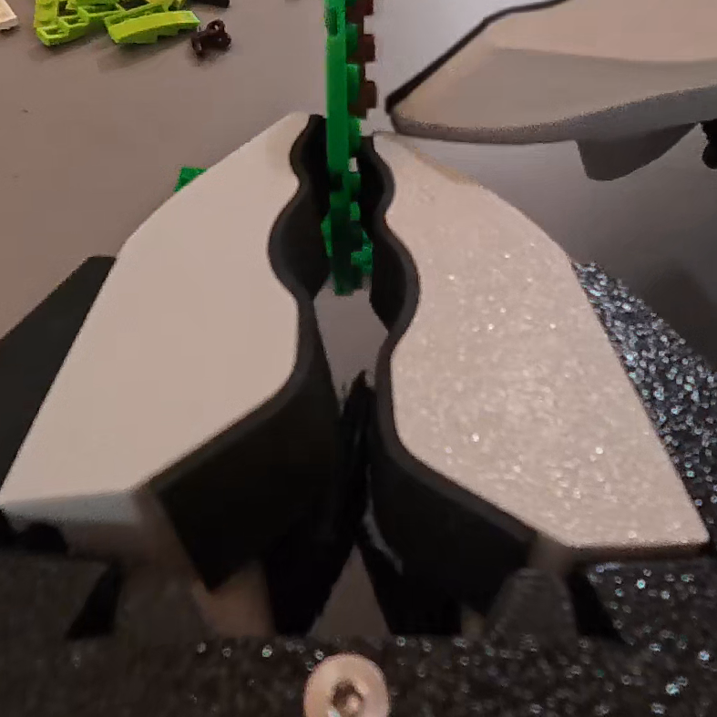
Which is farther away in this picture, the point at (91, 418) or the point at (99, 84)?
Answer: The point at (99, 84)
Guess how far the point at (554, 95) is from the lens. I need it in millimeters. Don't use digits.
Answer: One hundred ten millimetres
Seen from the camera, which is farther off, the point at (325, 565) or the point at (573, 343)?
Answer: The point at (325, 565)
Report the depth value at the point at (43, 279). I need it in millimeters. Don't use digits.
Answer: Two hundred six millimetres
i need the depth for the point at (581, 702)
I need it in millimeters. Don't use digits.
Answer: Fifty-six millimetres
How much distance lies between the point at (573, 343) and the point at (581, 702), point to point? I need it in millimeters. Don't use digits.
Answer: Thirty-nine millimetres
